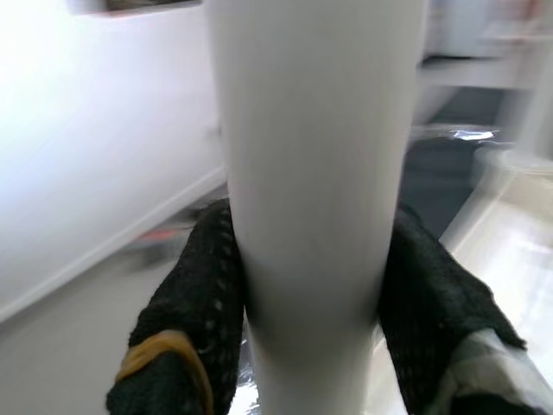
The distance between the lens and the spot at pixel [474, 386] is 6.0cm.
The camera sees the spot at pixel [249, 221] at a depth of 6.5cm.
The spot at pixel [507, 166] is farther from the camera than the spot at pixel [380, 320] by 28.0cm.
The distance between the lens and the spot at pixel [141, 316] is 6.0cm.
Measured in 3D, the distance from the spot at pixel [394, 230] to the spot at pixel [507, 166] is 35.6cm.
In this image, the depth of the spot at pixel [242, 251] is roughly 7.0cm.
